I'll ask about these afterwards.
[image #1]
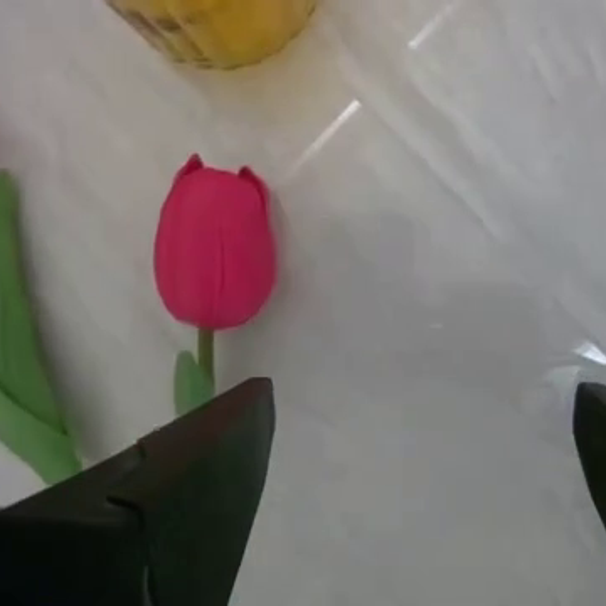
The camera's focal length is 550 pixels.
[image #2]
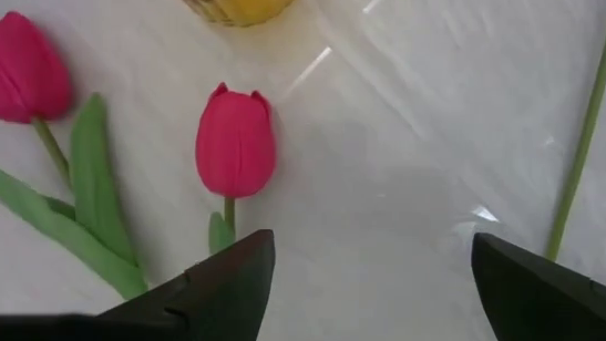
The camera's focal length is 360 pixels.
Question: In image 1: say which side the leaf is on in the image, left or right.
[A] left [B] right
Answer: [A] left

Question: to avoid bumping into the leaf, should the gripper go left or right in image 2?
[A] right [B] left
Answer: [A] right

